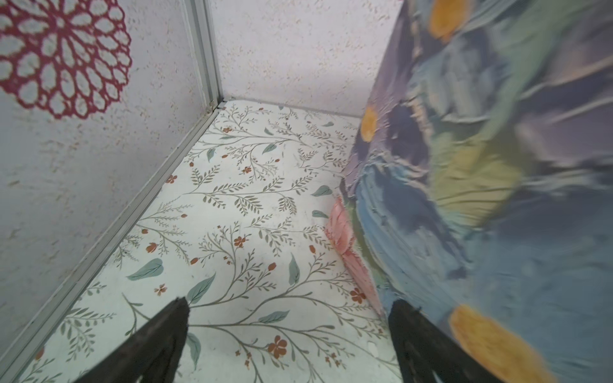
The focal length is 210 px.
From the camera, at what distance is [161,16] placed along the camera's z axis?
341 mm

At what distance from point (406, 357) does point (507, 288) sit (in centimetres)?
4.5

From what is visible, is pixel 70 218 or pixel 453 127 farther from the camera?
pixel 70 218

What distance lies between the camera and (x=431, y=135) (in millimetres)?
96

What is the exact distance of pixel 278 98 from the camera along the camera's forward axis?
0.483 m

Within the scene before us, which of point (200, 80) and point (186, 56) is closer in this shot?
point (186, 56)

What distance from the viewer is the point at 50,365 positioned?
175mm

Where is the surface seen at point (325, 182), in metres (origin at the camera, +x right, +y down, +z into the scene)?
(0.054, -0.011, 0.323)

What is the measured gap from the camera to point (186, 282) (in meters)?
0.221

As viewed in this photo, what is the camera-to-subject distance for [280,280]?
0.749ft

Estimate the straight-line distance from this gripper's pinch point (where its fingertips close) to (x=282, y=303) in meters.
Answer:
0.132

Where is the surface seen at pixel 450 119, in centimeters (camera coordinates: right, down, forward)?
(6.5, -2.6, 8.6)

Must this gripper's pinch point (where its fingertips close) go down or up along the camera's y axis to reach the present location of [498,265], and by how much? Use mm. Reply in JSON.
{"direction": "up", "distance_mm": 24}

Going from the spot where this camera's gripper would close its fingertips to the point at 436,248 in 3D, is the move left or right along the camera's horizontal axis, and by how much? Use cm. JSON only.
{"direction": "right", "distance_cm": 7.4}

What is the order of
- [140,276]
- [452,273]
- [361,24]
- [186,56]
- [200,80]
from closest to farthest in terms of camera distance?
[452,273] → [140,276] → [361,24] → [186,56] → [200,80]

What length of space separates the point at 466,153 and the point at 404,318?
0.065 meters

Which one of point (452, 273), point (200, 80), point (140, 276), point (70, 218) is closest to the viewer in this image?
point (452, 273)

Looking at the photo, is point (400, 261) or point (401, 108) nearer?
point (401, 108)

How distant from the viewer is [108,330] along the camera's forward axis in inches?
7.59

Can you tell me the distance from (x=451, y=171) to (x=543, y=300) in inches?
1.89

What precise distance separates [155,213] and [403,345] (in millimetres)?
290

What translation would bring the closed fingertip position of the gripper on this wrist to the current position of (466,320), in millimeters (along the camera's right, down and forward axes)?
(84, 7, 6)

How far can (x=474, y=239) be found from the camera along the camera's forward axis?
0.087 meters

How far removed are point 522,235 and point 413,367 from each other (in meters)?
0.059

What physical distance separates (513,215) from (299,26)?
425 millimetres

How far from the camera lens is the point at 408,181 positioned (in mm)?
115

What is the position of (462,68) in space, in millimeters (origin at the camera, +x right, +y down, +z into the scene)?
(64, -41, 78)
